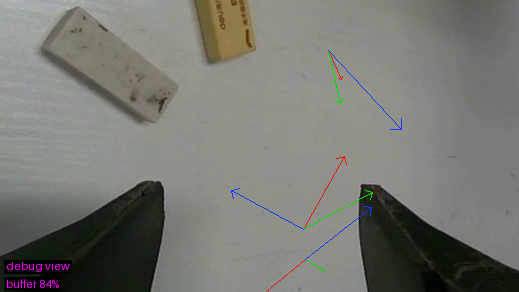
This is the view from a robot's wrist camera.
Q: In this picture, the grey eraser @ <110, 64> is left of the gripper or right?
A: left
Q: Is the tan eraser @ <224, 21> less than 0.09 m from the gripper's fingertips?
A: nope
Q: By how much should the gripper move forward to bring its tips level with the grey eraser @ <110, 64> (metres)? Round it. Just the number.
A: 0.07
